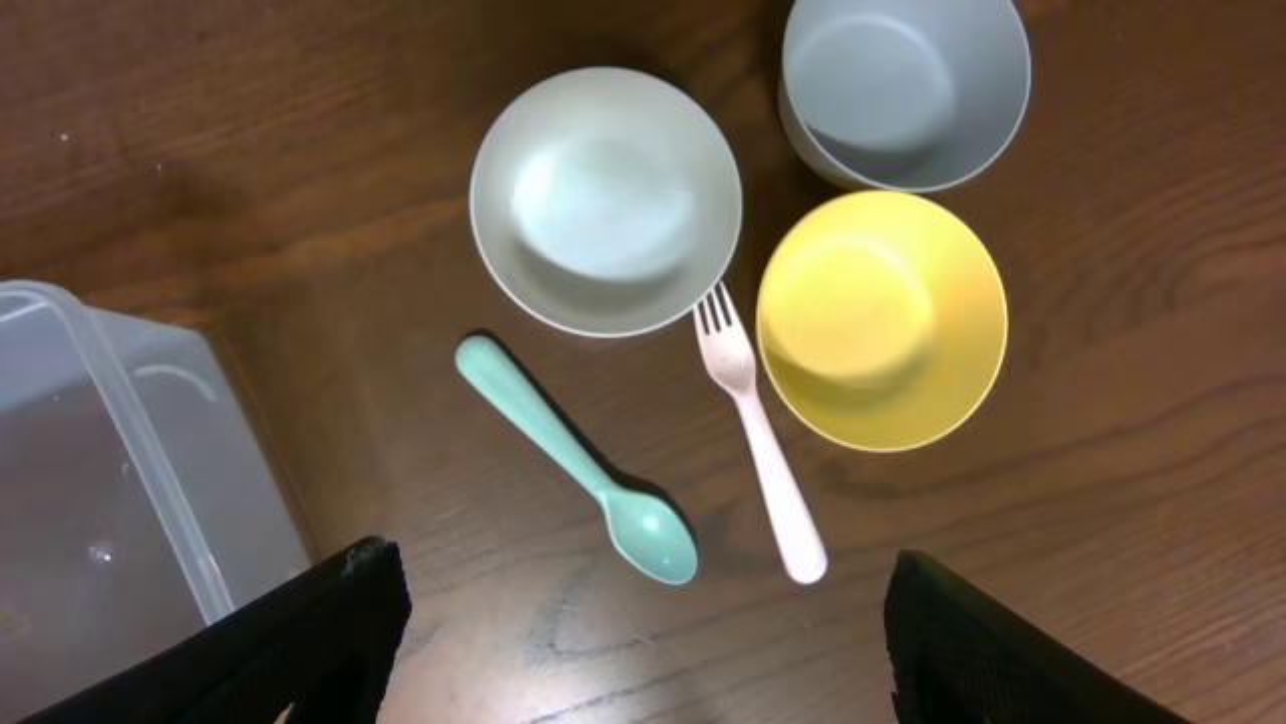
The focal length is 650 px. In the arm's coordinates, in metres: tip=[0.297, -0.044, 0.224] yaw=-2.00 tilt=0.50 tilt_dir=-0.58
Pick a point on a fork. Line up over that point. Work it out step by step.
Fork: pixel (720, 332)
Going straight down, the gripper lands at: (600, 458)
Error right in the picture ≈ 0.059 m
Error up in the picture ≈ 0.063 m
Picture right, in the arm's axes = (cos(yaw), sin(yaw)) = (cos(-2.00), sin(-2.00)) = (-0.416, -0.909)
Picture up, in the arm's axes = (-sin(yaw), cos(yaw)) = (0.909, -0.416)
Move = error right × picture right + error up × picture up = 0.059 × (-0.416, -0.909) + 0.063 × (0.909, -0.416) = (0.033, -0.080) m
New position = tip + move = (0.297, -0.044) + (0.033, -0.080) = (0.330, -0.124) m
Length of the move = √(0.033² + (-0.080)²) = 0.087 m
Lined up before moving (within 0.02 m)? 0.087 ≥ 0.02, so no
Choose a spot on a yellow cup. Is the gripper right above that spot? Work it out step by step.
Yellow cup: pixel (881, 320)
Going straight down, the gripper lands at: (600, 458)
Error right in the picture ≈ 0.144 m
Error up in the picture ≈ 0.072 m
Picture right, in the arm's axes = (cos(yaw), sin(yaw)) = (cos(-2.00), sin(-2.00)) = (-0.416, -0.909)
Picture up, in the arm's axes = (-sin(yaw), cos(yaw)) = (0.909, -0.416)
Move = error right × picture right + error up × picture up = 0.144 × (-0.416, -0.909) + 0.072 × (0.909, -0.416) = (0.006, -0.161) m
New position = tip + move = (0.297, -0.044) + (0.006, -0.161) = (0.303, -0.205) m
Length of the move = √(0.006² + (-0.161)²) = 0.161 m
Lined up (within 0.02 m)? 0.161 ≥ 0.02, so no
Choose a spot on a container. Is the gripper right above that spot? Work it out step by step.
Container: pixel (149, 539)
Going straight down, the gripper lands at: (600, 458)
Error right in the picture ≈ -0.218 m
Error up in the picture ≈ -0.039 m
Picture right, in the arm's axes = (cos(yaw), sin(yaw)) = (cos(-2.00), sin(-2.00)) = (-0.416, -0.909)
Picture up, in the arm's axes = (-sin(yaw), cos(yaw)) = (0.909, -0.416)
Move = error right × picture right + error up × picture up = -0.218 × (-0.416, -0.909) + (-0.039) × (0.909, -0.416) = (0.055, 0.214) m
New position = tip + move = (0.297, -0.044) + (0.055, 0.214) = (0.352, 0.170) m
Length of the move = √(0.055² + 0.214²) = 0.221 m
Lined up (within 0.02 m)? 0.221 ≥ 0.02, so no
